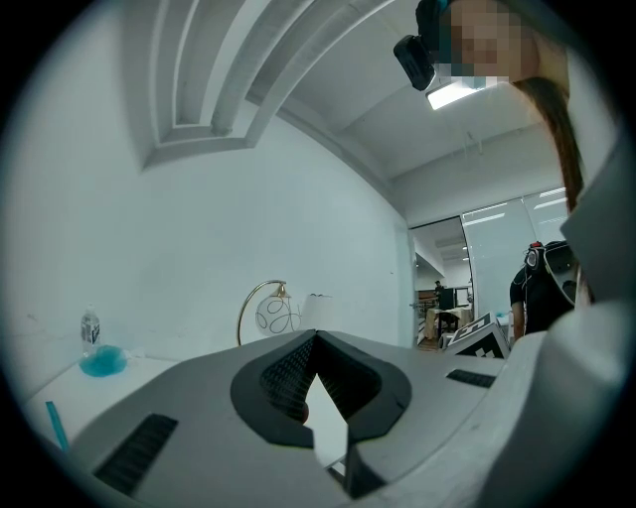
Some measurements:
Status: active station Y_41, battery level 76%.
How much larger is the depth of the surface at (276, 188) than that of the arc lamp near (272, 314) in mm?
Answer:
525 millimeters
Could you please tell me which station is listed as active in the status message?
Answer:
Station Y_41
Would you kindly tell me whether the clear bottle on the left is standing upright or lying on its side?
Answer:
The clear bottle is standing upright.
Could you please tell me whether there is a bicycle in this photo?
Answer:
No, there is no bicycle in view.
How far does the camera sit from the surface at (213, 201) in mm?
Answer:
631 millimeters
Which is farther out, the surface at (230, 267) or the surface at (307, 160)?
Answer:
the surface at (307, 160)
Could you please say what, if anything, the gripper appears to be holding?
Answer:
The gripper does not appear to be holding anything.
